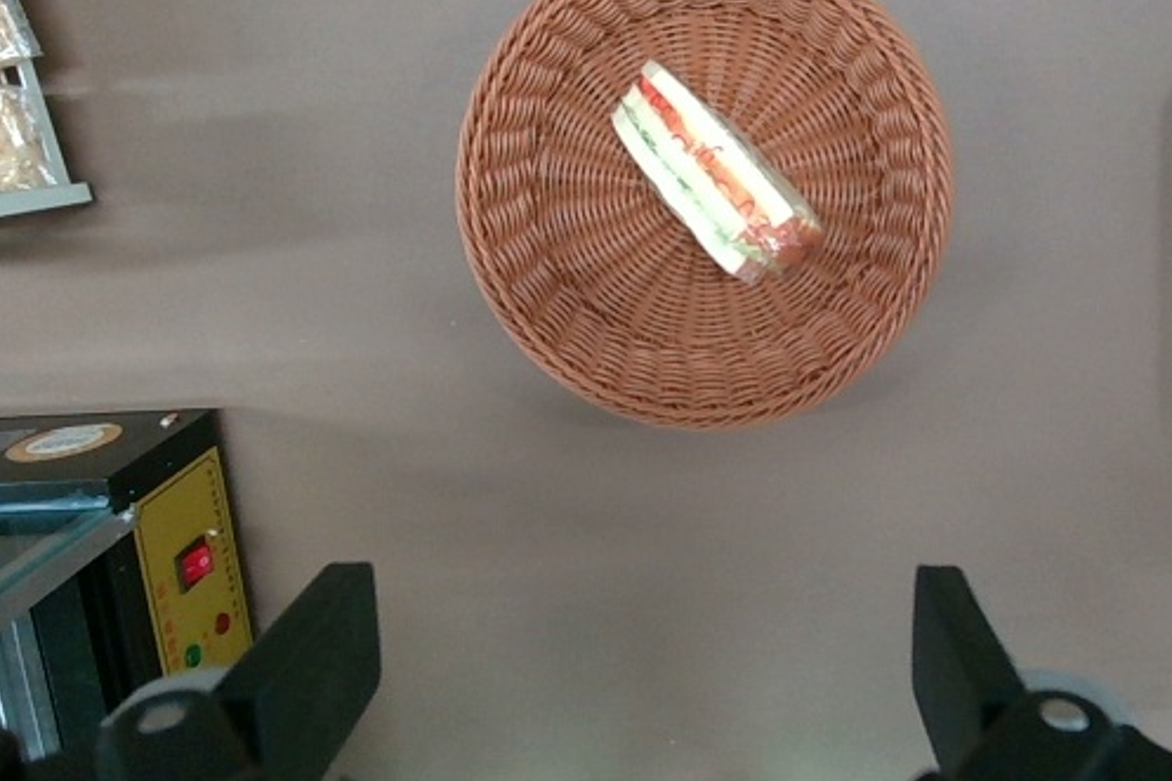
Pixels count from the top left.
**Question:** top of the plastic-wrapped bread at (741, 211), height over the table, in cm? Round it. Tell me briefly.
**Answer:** It reaches 13 cm.

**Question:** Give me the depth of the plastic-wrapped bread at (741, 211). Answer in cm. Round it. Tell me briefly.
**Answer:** Somewhere near 48 cm.

